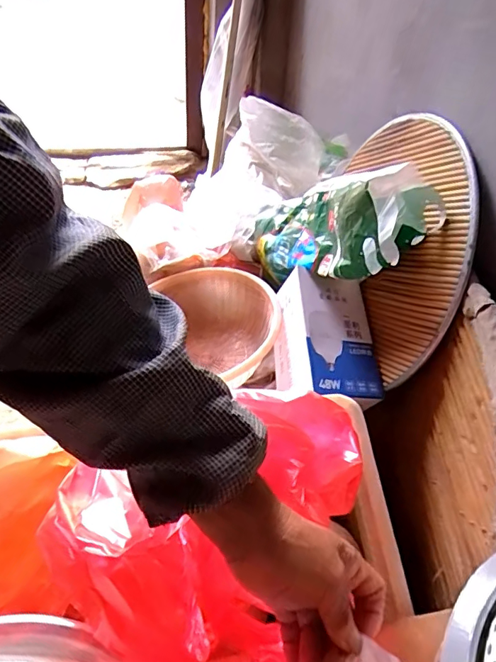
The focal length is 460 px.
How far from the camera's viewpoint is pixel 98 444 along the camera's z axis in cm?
28.2

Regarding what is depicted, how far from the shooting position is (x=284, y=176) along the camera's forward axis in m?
1.027

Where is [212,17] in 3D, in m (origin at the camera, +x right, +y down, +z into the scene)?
(-0.119, -1.065, 1.578)

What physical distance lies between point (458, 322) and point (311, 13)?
3.608 ft

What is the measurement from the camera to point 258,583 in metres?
0.316

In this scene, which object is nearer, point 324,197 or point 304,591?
point 304,591

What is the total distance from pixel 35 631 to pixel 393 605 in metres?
0.374

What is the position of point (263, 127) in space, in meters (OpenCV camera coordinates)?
(0.036, -0.454, 1.036)

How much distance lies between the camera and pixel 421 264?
0.711 m

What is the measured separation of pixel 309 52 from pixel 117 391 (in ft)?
4.497

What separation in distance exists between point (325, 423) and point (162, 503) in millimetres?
242

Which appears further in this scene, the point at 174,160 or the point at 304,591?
the point at 174,160

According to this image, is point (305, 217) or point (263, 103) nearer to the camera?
point (305, 217)

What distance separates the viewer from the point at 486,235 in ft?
2.009

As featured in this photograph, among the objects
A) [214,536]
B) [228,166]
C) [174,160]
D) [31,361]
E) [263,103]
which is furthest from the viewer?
[174,160]

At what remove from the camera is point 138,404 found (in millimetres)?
277

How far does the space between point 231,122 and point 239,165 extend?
1.165 feet

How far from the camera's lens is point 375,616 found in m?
0.327

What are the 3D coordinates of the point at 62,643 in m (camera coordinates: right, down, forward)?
(-0.141, 0.238, 0.354)

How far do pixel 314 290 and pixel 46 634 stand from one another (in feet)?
1.925

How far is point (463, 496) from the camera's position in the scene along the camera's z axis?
62.2 cm

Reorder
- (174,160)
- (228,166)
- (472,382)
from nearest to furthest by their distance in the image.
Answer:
1. (472,382)
2. (228,166)
3. (174,160)

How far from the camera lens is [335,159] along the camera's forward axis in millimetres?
1086
